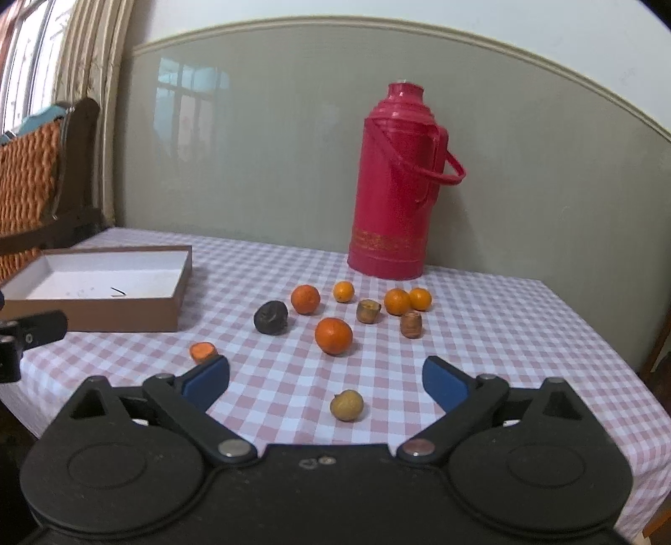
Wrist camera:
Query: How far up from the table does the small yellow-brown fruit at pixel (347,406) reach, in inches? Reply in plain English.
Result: I'd say 0.9 inches.
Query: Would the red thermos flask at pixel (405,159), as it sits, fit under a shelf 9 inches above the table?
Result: no
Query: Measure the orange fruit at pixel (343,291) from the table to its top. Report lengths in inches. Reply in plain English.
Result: I'd say 1.0 inches.
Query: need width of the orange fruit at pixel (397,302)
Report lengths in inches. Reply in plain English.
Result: I'd put it at 1.5 inches.
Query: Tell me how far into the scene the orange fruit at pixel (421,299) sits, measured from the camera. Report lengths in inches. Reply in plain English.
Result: Somewhere near 17.6 inches.
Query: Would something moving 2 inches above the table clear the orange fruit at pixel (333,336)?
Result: yes
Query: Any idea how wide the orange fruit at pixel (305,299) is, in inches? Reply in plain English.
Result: Just about 1.5 inches.
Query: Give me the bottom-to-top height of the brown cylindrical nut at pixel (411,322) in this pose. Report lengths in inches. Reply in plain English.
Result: It stands 1.1 inches high.
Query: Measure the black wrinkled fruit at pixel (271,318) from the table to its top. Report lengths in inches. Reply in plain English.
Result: Its top is 1.1 inches up.
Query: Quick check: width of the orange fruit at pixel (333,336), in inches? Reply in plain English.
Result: Somewhere near 1.7 inches.
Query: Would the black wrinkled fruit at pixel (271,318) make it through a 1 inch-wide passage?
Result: no
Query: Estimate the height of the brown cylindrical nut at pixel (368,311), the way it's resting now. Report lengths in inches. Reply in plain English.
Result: It's 0.8 inches tall.
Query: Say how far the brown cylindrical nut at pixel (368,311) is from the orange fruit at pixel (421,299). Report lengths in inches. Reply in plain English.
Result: That's roughly 3.8 inches.
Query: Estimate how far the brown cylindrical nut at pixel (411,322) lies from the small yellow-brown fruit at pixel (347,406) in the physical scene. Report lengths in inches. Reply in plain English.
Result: approx 6.6 inches
